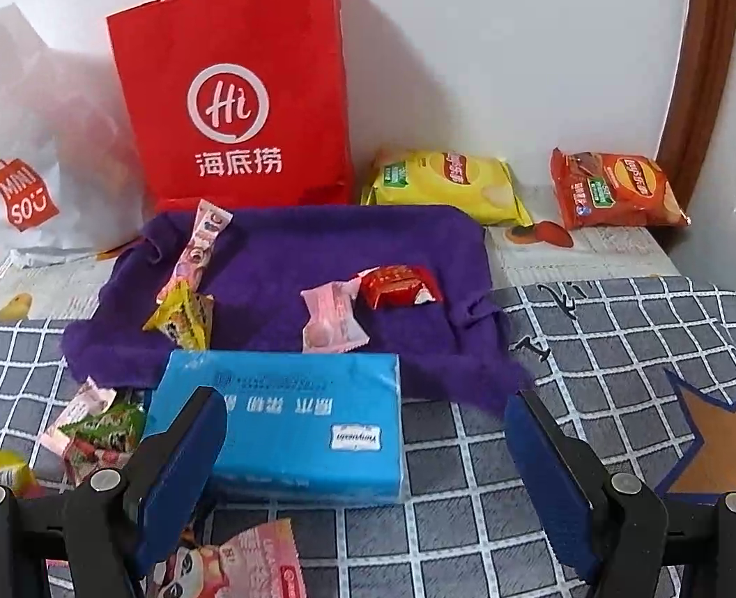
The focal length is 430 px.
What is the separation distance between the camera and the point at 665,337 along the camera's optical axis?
33.0 cm

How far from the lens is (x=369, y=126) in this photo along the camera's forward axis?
0.498 meters

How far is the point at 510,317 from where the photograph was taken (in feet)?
1.178

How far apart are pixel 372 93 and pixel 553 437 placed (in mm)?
473

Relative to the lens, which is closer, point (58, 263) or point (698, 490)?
point (698, 490)

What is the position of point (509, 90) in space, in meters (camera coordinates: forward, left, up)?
(0.464, -0.175, 0.255)

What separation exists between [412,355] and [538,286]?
0.536 ft

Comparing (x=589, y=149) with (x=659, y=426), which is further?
(x=589, y=149)

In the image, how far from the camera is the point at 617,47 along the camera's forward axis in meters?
0.410

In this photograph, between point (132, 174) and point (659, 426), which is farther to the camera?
point (132, 174)

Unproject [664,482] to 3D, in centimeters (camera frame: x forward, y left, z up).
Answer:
(23.0, -20.9, -13.2)

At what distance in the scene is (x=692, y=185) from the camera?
48.0 centimetres

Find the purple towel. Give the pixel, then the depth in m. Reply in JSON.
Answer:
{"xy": [393, 239], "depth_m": 0.437}

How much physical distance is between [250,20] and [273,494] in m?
0.369

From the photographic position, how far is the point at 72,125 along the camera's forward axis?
35.4cm

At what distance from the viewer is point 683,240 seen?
52.1 centimetres

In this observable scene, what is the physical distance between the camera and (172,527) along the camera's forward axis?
7.3 centimetres

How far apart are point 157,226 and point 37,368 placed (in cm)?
20.2
